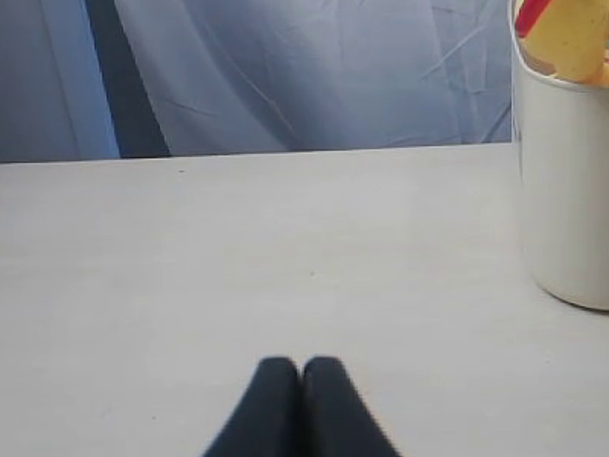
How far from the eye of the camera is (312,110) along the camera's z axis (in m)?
0.902

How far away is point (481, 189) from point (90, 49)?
1.987 ft

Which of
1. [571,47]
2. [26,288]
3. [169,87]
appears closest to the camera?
[571,47]

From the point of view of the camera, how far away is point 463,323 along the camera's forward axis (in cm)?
45.6

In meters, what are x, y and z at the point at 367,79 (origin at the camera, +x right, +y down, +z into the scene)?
(0.072, -0.169, 0.848)

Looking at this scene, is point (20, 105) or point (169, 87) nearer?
point (169, 87)

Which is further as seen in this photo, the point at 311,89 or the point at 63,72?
the point at 63,72

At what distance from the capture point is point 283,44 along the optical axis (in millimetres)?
862

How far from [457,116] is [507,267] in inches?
14.35

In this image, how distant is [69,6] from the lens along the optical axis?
3.152 feet

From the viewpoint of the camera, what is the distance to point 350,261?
0.528 m

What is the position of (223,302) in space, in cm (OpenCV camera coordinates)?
(-5.4, 4.9, 49.6)

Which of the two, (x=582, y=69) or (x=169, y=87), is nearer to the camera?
(x=582, y=69)

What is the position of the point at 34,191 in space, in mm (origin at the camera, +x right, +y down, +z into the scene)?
(-244, -34, 674)

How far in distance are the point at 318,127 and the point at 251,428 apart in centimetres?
83.5

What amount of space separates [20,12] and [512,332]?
808 millimetres

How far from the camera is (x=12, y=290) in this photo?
53.0 centimetres

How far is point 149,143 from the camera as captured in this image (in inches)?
40.67

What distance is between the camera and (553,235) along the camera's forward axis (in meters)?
0.449

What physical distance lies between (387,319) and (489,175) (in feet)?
0.708

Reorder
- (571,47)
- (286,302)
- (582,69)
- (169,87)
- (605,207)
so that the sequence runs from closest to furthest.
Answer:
(571,47) → (582,69) → (605,207) → (286,302) → (169,87)

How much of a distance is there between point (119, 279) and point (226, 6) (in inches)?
17.37

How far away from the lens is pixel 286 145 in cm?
95.2
